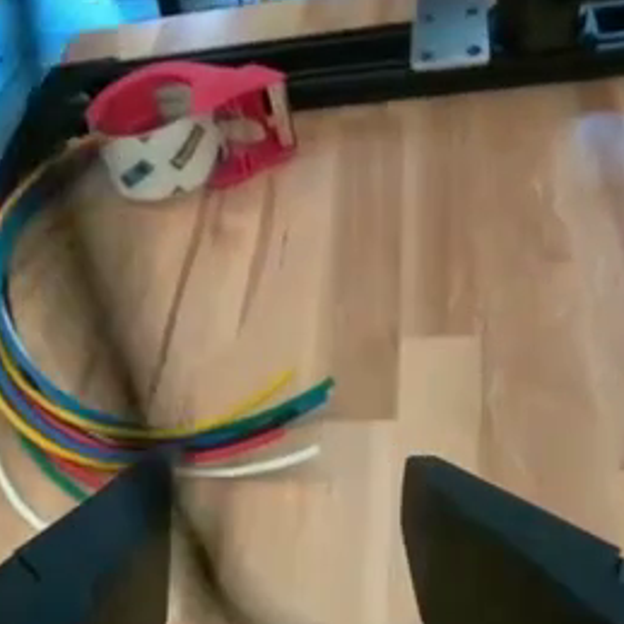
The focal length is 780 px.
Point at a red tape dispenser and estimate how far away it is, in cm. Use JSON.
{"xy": [191, 119], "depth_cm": 49.2}
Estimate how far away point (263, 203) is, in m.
0.501
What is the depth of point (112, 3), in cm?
274.6
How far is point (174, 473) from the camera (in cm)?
37.9
